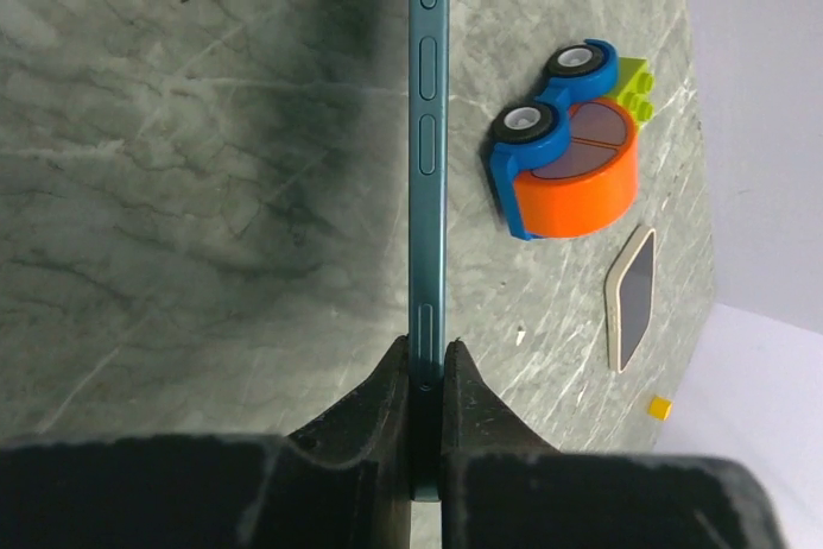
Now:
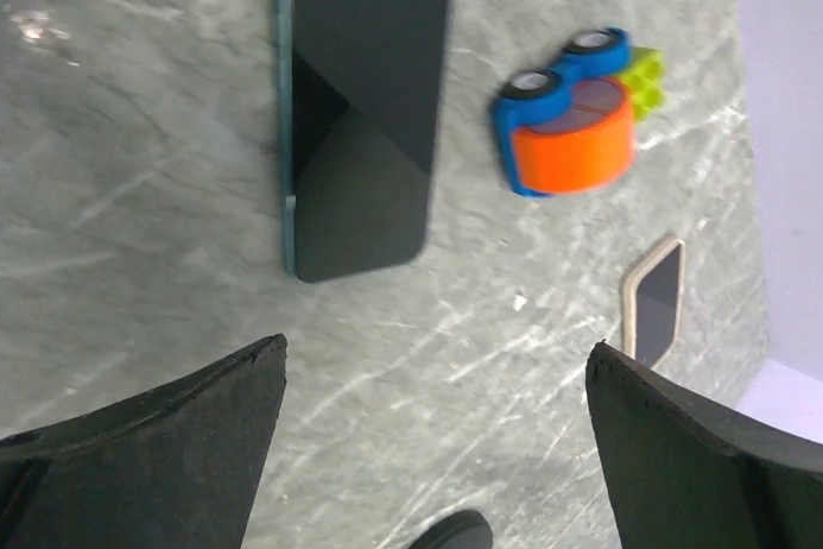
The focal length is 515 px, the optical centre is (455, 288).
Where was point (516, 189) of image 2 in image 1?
[516, 234]
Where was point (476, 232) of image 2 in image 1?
[477, 284]
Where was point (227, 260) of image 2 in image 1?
[225, 413]
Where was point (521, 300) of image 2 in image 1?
[522, 333]
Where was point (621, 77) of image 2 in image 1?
[616, 98]
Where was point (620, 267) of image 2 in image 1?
[602, 269]
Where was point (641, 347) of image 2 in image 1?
[625, 338]
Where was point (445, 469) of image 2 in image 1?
hidden
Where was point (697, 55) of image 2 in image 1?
[656, 43]
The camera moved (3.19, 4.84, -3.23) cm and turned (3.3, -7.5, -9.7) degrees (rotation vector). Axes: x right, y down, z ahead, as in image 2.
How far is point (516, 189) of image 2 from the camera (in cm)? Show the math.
Match in image 1: (516, 234)
Lens distortion: small
Without the rotation = (516, 234) rotated by (-3.3, 7.5, 9.7) degrees = (591, 280)
Shift in y = 280 - 189 = 91 px
Pixels from centre = 280 - 288 = -8 px
Depth = (focal length × move down - pixels from centre × move ahead) / shift = (515 × 4.84 - (-8) × (-3.23)) / 91 = (2492.6 - 25.84) / 91 = 2466.76 / 91 = 27.1 cm
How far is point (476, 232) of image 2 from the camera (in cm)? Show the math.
Match in image 1: (477, 284)
Lens distortion: small
Without the rotation = (477, 284) rotated by (-3.3, 7.5, 9.7) degrees = (543, 323)
Shift in y = 323 - 232 = 91 px
Pixels from centre = 323 - 288 = 35 px
Depth = (focal length × move down - pixels from centre × move ahead) / shift = (515 × 4.84 - 35 × (-3.23)) / 91 = (2492.6 - (-113.05)) / 91 = 2605.65 / 91 = 28.6 cm
